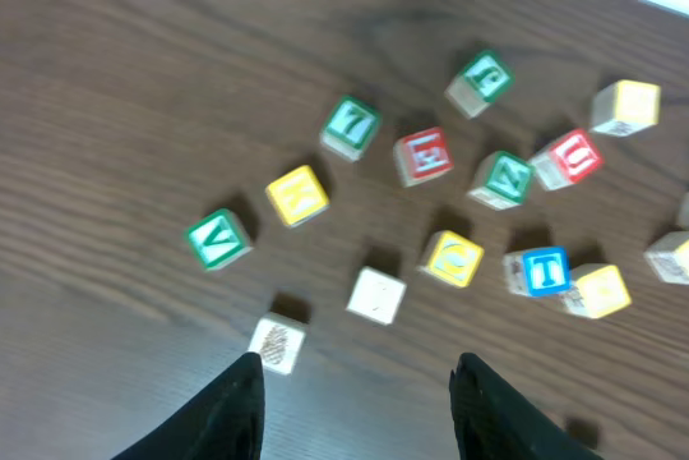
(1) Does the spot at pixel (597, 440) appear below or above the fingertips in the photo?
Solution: below
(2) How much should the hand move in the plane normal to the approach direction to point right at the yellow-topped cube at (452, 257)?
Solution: right: 6.6 cm, then down: 6.8 cm
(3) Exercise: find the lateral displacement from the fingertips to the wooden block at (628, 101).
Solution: right: 19.8 cm
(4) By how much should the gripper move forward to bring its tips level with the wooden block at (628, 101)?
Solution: 23.8 cm
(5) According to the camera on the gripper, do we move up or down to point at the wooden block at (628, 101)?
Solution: up
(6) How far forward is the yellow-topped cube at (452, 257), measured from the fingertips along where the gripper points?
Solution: 17.4 cm
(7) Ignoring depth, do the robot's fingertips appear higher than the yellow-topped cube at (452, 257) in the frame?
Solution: no
